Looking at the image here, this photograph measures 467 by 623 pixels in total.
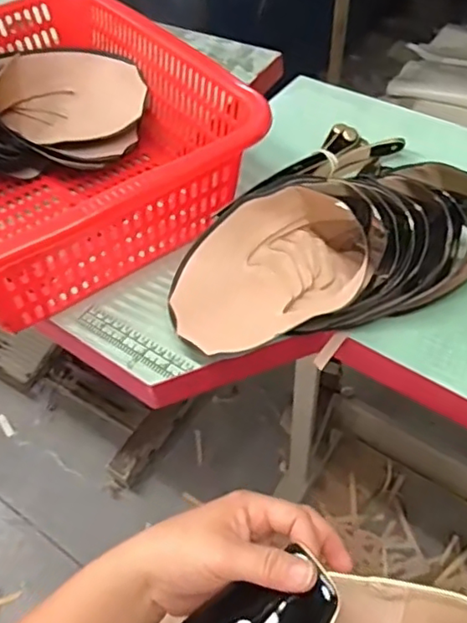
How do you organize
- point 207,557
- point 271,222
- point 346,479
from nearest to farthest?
point 207,557
point 271,222
point 346,479

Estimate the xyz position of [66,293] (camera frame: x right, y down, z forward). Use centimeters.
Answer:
(-14.9, -1.7, 52.1)

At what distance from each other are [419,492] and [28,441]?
0.789 meters

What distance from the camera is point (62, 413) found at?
1.271m

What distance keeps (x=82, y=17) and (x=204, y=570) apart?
641mm

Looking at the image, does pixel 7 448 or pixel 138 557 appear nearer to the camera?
pixel 138 557

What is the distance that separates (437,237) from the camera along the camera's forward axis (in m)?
0.509

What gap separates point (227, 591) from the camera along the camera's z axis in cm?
37.6

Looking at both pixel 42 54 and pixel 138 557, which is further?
pixel 42 54

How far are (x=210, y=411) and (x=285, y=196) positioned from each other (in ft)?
2.719

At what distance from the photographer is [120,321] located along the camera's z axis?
53.8 centimetres

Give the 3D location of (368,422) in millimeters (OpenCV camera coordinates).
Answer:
(238, 193, 1048)

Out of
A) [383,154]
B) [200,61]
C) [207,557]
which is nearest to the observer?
[207,557]

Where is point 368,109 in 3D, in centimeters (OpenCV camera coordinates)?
(17.5, -26.3, 73.4)

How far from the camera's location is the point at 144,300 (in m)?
0.551

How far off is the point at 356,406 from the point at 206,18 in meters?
0.988

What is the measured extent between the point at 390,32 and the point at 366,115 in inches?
61.12

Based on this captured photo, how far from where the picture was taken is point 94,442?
1.242 m

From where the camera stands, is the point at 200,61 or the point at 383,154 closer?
the point at 200,61

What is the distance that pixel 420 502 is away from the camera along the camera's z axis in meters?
1.124

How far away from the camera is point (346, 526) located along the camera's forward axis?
1115 mm

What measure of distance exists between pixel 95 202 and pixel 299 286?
192 mm

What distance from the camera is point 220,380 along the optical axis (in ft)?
1.716
